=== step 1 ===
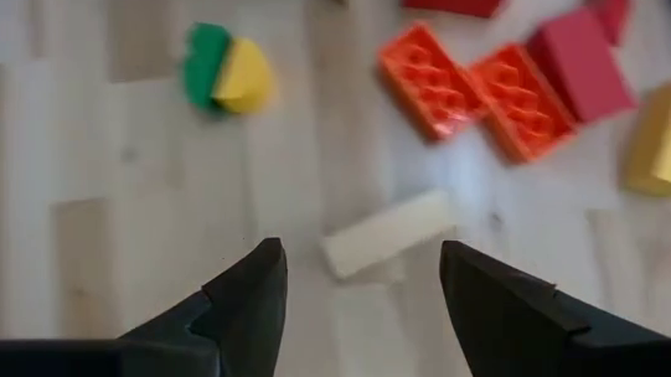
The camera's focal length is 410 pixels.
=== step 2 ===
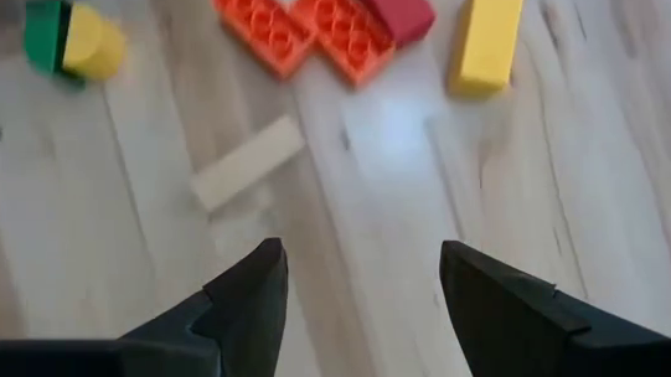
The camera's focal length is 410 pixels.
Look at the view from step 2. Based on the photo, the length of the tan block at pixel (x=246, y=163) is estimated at 7.6 cm.
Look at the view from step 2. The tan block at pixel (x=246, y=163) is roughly 2.4 cm across.
